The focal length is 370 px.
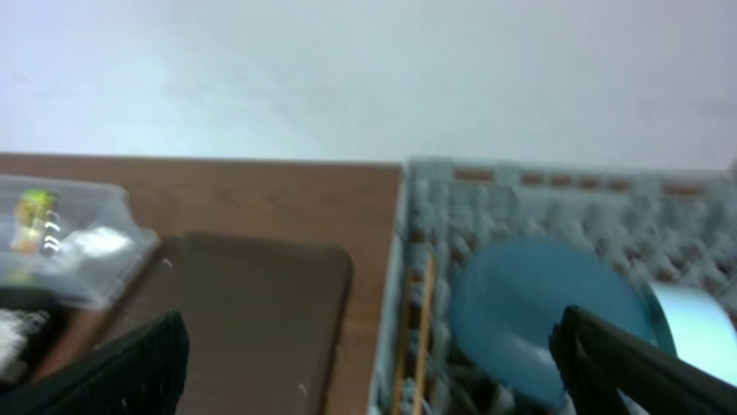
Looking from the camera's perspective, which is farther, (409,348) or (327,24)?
(327,24)

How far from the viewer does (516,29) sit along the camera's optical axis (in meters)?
0.528

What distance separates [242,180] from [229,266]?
0.202 metres

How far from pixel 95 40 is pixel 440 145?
600mm

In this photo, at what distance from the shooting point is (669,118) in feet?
1.930

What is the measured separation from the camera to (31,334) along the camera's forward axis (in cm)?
46.3

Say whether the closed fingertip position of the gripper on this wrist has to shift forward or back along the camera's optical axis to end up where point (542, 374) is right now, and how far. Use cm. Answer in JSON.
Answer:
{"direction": "forward", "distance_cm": 22.8}

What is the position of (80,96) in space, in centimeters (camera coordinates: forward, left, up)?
(67.3, 51.9, 19.9)

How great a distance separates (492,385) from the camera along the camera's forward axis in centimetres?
39.6

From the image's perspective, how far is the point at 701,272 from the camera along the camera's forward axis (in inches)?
18.05

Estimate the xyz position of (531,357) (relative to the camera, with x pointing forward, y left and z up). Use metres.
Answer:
(0.328, -0.147, -0.134)

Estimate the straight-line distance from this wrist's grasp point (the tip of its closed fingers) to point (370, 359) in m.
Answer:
0.365

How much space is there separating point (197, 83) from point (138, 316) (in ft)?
1.259

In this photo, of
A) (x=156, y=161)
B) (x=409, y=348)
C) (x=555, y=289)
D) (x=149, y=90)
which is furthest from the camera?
(x=156, y=161)

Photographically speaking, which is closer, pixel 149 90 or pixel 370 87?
pixel 370 87

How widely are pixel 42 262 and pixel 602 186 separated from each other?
71.2 centimetres

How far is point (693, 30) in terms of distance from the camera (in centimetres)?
50.6

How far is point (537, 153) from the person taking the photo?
0.657 metres

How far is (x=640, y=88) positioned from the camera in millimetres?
563

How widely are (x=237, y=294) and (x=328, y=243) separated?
0.476 feet

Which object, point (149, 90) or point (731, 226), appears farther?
point (149, 90)

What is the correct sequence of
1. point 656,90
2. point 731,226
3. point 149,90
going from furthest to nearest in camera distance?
1. point 149,90
2. point 656,90
3. point 731,226

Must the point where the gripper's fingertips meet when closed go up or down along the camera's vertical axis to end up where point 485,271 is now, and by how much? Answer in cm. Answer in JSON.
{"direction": "down", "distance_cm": 3.5}

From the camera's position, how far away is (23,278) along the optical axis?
478mm

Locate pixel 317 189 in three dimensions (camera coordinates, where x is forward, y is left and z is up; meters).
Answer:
(0.661, 0.084, 0.028)

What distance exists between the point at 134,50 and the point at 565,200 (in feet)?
2.338

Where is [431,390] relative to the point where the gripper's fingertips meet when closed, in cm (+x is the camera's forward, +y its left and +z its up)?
(29.9, -7.0, -16.0)
